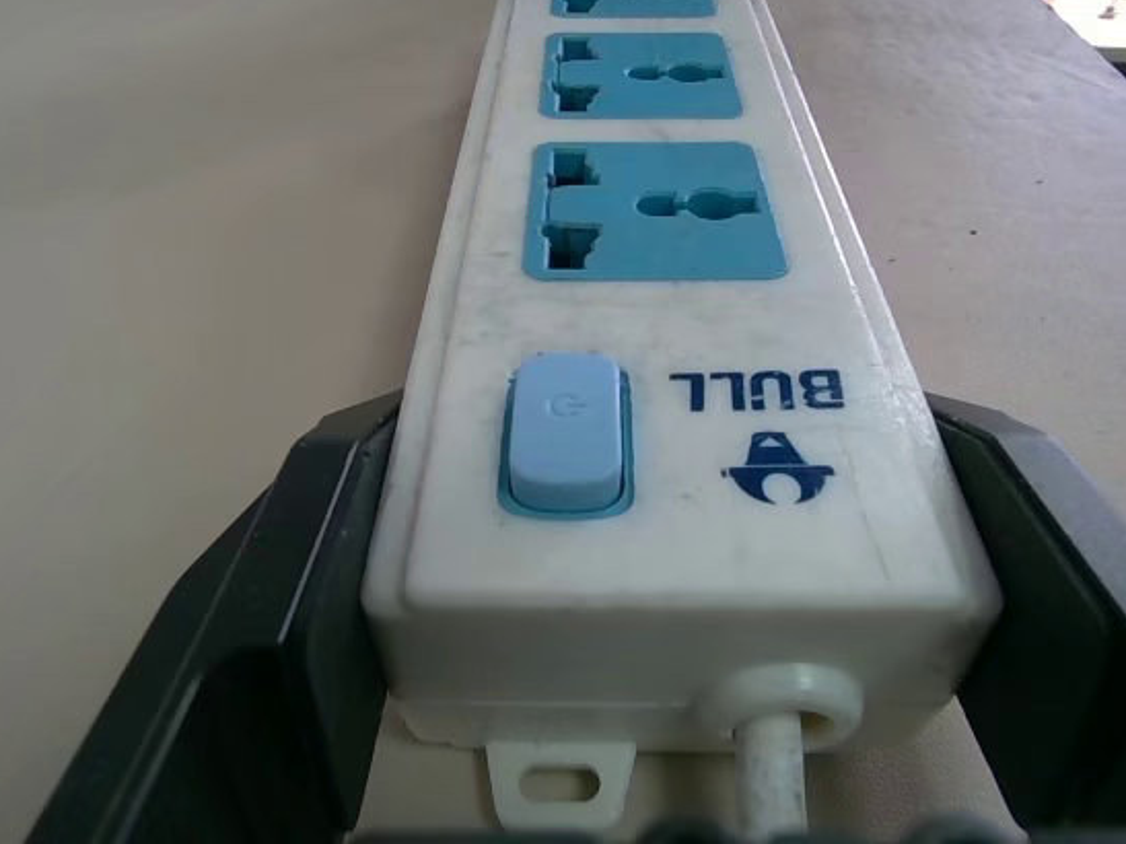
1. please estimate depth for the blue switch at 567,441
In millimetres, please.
78 mm, roughly.
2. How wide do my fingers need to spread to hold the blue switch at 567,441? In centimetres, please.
Somewhere near 1.2 cm.
